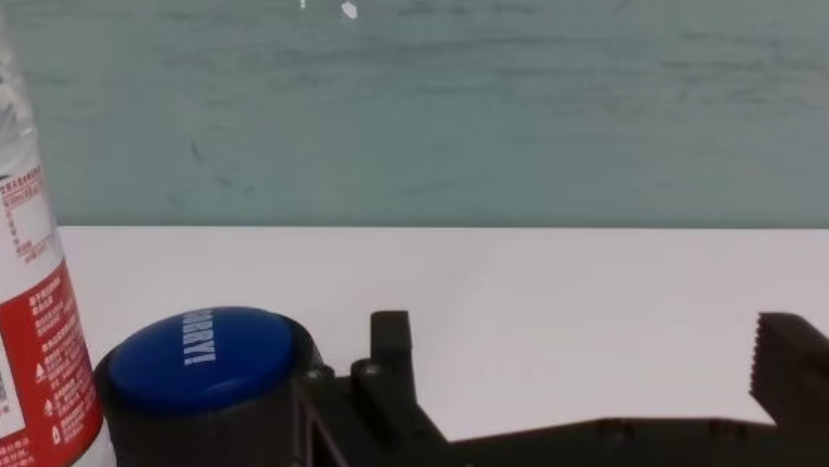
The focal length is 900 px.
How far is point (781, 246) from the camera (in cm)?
44.4
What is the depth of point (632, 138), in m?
0.47
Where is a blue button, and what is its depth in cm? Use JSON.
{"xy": [205, 359], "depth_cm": 30.5}
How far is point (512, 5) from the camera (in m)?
0.46
